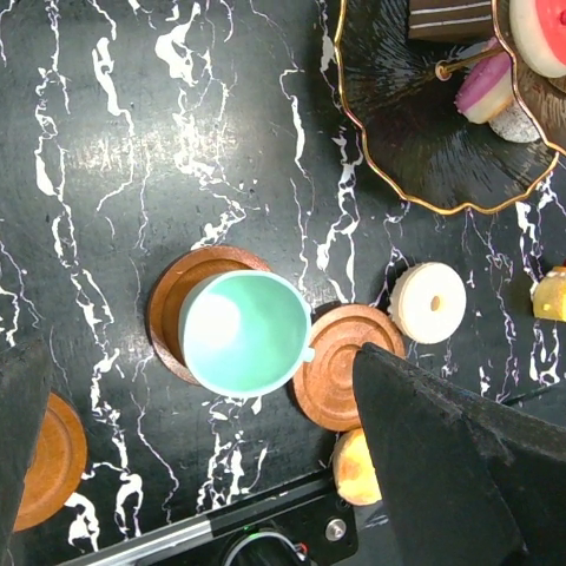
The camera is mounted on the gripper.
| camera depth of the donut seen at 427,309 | 43 centimeters |
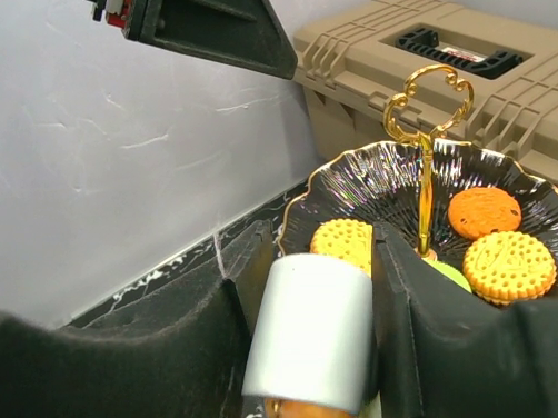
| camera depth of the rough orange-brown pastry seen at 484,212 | 29 centimeters |
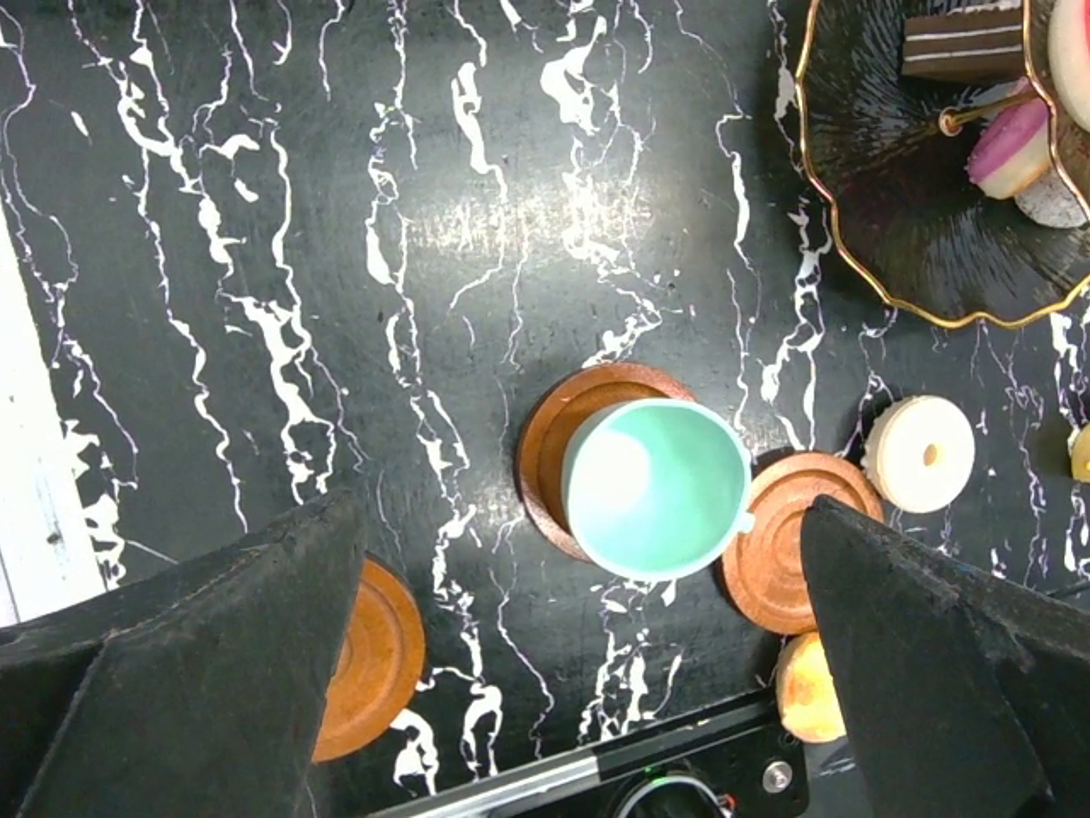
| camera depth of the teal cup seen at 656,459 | 39 centimeters |
